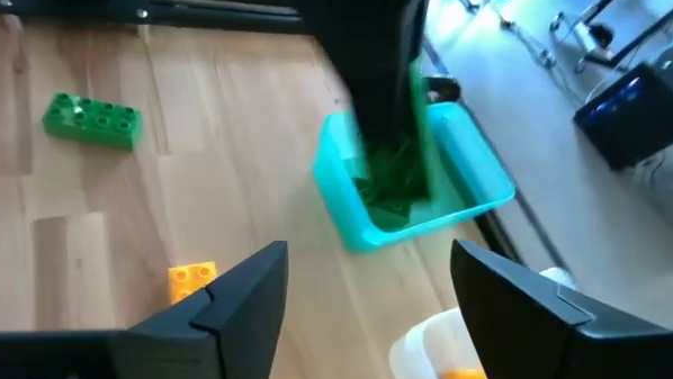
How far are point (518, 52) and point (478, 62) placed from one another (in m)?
0.563

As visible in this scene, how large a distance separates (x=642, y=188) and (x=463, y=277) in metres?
3.153

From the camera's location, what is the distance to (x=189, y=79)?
382mm

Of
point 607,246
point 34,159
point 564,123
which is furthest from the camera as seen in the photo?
point 564,123

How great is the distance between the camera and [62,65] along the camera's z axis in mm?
335

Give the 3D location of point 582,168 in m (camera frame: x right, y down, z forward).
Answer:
(1.578, -0.137, 2.313)

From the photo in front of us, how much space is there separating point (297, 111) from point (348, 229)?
6.42 inches

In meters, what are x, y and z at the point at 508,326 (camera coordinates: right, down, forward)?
(0.036, 0.029, 0.076)

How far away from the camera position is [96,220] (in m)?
0.279

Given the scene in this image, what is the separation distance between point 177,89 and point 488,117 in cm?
215.2

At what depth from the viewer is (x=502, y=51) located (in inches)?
106.98

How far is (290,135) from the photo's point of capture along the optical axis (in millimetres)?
394

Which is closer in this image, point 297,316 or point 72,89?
point 297,316

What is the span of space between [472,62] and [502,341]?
105.97 inches

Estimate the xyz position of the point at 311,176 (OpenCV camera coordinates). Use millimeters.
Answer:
(-26, -14, 376)

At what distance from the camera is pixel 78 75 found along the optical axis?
1.101 ft

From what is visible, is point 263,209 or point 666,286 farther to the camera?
point 666,286

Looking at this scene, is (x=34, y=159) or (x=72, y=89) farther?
(x=72, y=89)

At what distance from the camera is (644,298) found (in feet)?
6.166

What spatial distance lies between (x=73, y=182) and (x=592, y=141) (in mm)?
3086

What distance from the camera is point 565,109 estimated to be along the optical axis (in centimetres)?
262.5

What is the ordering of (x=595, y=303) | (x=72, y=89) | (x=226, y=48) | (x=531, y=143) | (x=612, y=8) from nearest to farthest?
(x=595, y=303) → (x=72, y=89) → (x=226, y=48) → (x=531, y=143) → (x=612, y=8)

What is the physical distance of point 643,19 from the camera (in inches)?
136.10
